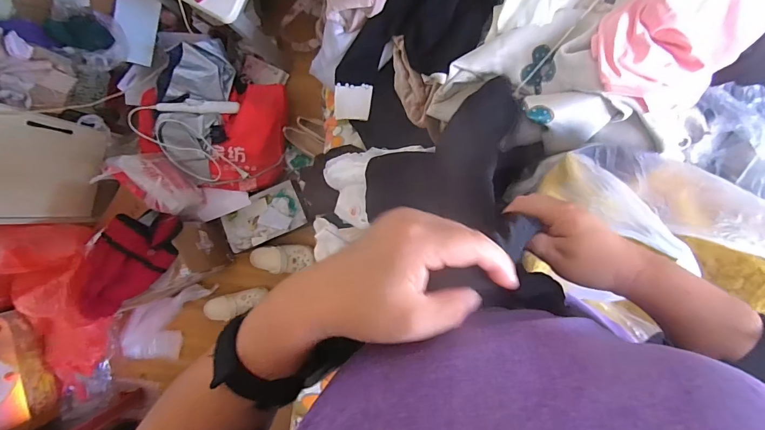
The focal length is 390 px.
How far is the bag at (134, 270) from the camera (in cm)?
114.4
